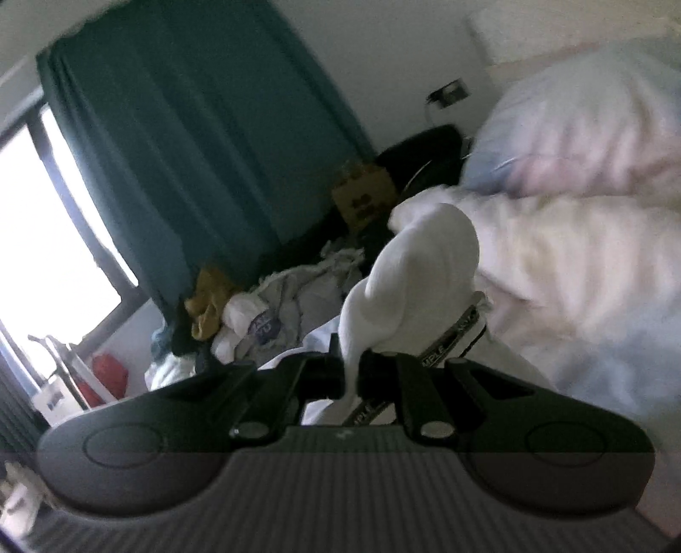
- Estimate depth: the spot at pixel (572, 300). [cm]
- approx. 29.4 cm
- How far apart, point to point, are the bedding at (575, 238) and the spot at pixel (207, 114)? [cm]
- approx. 162.5 cm
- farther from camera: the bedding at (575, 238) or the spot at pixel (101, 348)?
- the spot at pixel (101, 348)
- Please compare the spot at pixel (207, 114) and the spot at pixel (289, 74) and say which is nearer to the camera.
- the spot at pixel (207, 114)
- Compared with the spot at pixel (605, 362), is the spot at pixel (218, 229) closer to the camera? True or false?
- false
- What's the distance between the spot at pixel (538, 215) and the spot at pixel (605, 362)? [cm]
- approx. 20.6 cm
